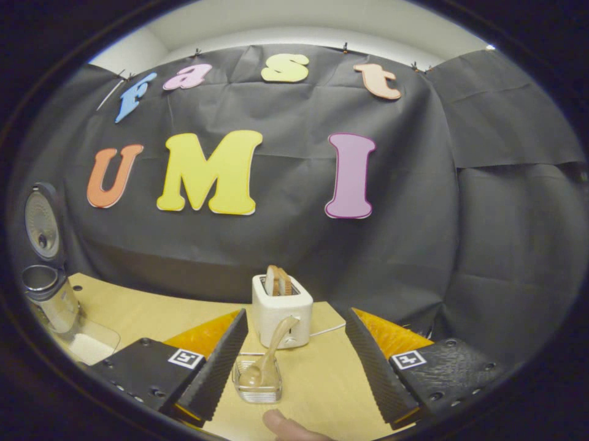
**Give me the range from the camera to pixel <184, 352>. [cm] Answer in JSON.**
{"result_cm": 6.2}

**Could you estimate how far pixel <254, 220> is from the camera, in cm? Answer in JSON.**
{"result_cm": 60.3}

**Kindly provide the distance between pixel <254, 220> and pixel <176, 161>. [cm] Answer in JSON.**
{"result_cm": 36.6}

